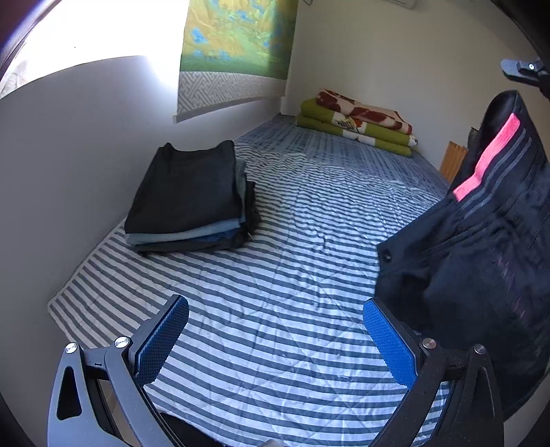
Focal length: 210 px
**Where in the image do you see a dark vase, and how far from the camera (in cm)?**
I don't see a dark vase.

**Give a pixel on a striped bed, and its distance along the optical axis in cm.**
column 275, row 241, 50.6 cm

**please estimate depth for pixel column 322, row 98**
Approximately 135.1 cm.

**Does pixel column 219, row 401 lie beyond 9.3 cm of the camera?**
yes

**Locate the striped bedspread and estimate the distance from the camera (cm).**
column 292, row 258, 46.9 cm

